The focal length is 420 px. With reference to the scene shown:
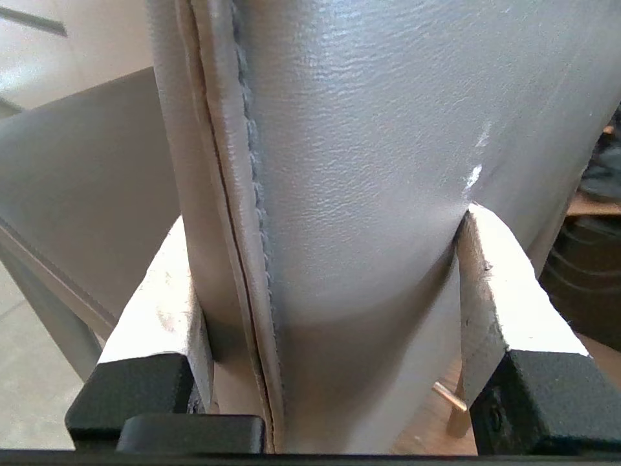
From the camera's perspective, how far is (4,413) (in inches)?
27.25

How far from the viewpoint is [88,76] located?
1.042m

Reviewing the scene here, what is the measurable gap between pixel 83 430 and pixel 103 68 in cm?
110.4

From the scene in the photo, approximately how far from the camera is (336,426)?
118 millimetres

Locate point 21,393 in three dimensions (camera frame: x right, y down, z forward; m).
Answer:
(-0.516, 0.286, 0.717)

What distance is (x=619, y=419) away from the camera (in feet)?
0.221

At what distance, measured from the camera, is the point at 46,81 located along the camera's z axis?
3.998ft

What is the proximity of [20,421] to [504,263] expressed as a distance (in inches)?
33.52

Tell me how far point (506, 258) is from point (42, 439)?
32.05 inches

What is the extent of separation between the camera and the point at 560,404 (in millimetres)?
70

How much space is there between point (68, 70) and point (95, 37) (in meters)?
0.230

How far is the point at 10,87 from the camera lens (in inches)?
56.63

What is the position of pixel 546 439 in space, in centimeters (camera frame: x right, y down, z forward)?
(3.6, 3.2, 6.6)

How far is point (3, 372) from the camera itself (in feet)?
2.455

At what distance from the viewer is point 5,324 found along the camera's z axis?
82.7 centimetres

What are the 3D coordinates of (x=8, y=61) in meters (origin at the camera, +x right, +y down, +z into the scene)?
(-0.978, -0.554, 1.311)
